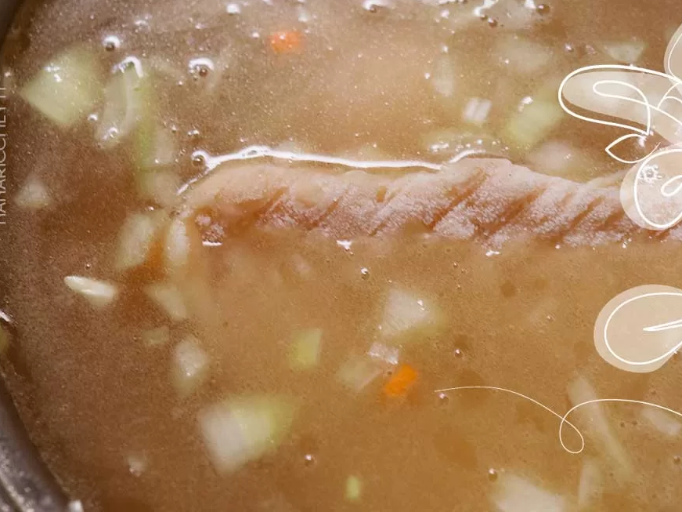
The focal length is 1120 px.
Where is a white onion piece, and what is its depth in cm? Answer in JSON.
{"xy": [599, 426], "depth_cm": 27.1}
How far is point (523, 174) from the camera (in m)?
0.28
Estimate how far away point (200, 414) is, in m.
0.27
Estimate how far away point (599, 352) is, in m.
0.27
